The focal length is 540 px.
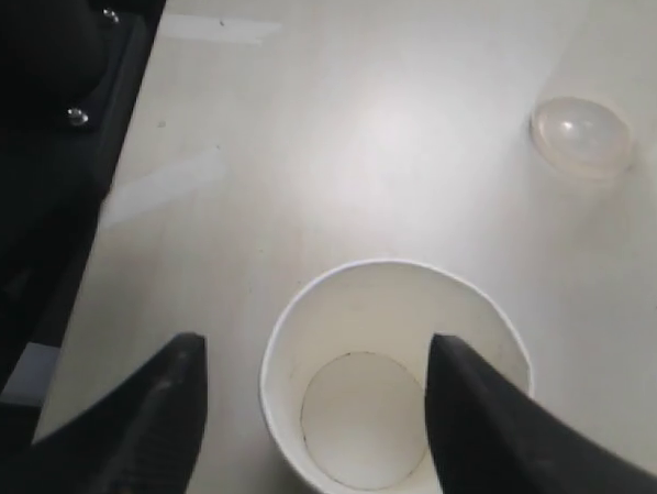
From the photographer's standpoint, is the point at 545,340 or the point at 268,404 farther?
the point at 545,340

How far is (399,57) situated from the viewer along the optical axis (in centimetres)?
33.4

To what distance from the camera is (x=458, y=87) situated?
323mm

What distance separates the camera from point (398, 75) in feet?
1.07

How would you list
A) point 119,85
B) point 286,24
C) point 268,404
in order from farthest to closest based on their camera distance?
point 286,24 → point 119,85 → point 268,404

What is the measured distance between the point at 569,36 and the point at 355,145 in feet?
0.55

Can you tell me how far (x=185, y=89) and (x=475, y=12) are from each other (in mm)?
195

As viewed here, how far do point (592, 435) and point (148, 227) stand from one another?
22.2 cm

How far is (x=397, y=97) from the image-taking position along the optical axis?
1.044 feet

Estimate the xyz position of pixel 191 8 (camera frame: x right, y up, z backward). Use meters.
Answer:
(-0.089, 0.156, -0.349)

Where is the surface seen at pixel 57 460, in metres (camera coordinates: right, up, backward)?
(-0.034, -0.027, -0.070)

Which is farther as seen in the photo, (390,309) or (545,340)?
(545,340)

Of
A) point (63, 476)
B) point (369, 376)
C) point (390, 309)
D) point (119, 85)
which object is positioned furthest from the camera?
point (119, 85)

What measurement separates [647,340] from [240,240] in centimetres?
19.5

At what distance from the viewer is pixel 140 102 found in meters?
0.31

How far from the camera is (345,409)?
0.23 metres

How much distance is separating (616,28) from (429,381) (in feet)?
1.09

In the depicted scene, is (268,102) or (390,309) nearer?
(390,309)

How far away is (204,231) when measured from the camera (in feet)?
0.89

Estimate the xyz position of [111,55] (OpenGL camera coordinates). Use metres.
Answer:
(-0.118, 0.104, -0.293)

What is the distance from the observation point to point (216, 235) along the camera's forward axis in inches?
10.63

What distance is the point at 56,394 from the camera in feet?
0.76
